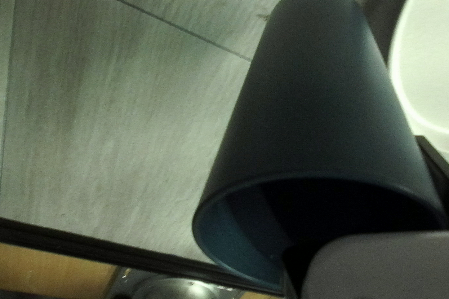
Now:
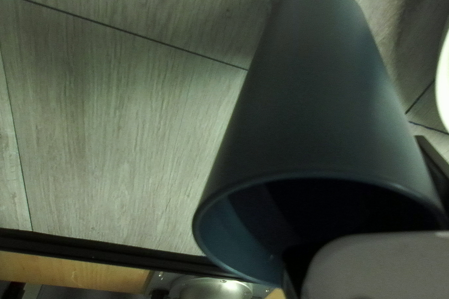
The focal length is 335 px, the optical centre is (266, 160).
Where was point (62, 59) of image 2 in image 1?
[71, 26]
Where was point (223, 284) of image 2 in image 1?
[190, 288]
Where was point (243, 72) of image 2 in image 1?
[233, 56]
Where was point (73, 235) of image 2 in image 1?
[40, 223]
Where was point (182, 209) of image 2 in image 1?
[158, 196]
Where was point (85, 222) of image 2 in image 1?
[57, 206]
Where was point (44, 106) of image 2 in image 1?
[43, 72]
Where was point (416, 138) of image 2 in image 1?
on the gripper
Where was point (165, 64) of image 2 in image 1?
[164, 40]
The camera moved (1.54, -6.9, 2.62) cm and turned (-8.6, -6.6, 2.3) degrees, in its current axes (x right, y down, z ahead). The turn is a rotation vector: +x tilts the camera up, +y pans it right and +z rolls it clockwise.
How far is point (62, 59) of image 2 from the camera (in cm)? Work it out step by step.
Match in image 1: (71, 26)
Lens distortion: small
Corrected for the turn = (71, 26) rotated by (8.6, 6.6, -2.3) degrees = (102, -18)
Shift in y = -18 - 59 = -77 px
Pixels from centre = -18 - 160 = -178 px
Depth = (focal length · move down - pixels from centre · move ahead) / shift = (335 · (-6.9) - (-178) · 2.62) / (-77) = (-2311.5 - (-466.36)) / (-77) = -1845.14 / (-77) = 24.0 cm
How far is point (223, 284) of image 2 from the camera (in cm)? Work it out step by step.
Match in image 1: (190, 288)
Lens distortion: small
Corrected for the turn = (190, 288) rotated by (8.6, 6.6, -2.3) degrees = (236, 233)
Shift in y = 233 - 284 = -51 px
Pixels from centre = 233 - 160 = 73 px
Depth = (focal length · move down - pixels from centre · move ahead) / shift = (335 · (-6.9) - 73 · 2.62) / (-51) = (-2311.5 - 191.26) / (-51) = -2502.76 / (-51) = 49.1 cm
